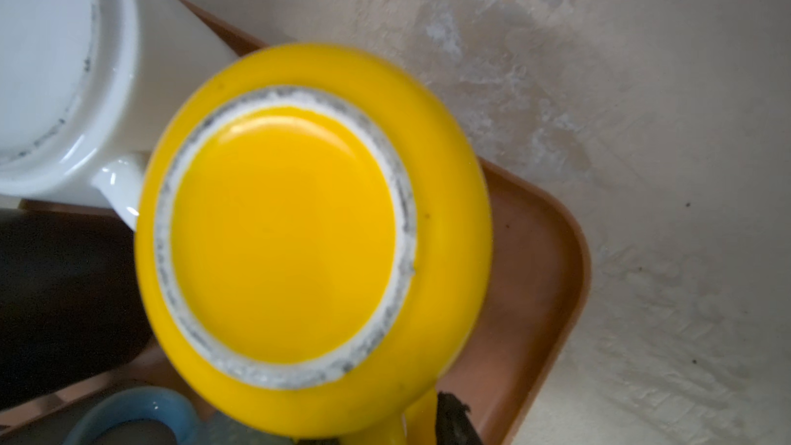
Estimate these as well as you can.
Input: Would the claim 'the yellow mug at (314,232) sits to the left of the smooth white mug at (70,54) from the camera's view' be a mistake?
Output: yes
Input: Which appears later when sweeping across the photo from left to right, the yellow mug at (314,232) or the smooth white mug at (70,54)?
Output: the yellow mug
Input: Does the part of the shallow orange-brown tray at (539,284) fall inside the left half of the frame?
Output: no
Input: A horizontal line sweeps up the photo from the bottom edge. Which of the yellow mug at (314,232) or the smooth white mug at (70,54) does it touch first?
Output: the yellow mug
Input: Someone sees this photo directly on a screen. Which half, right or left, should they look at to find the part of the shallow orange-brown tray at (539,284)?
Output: right
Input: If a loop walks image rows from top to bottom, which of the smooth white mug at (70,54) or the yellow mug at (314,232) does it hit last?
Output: the yellow mug
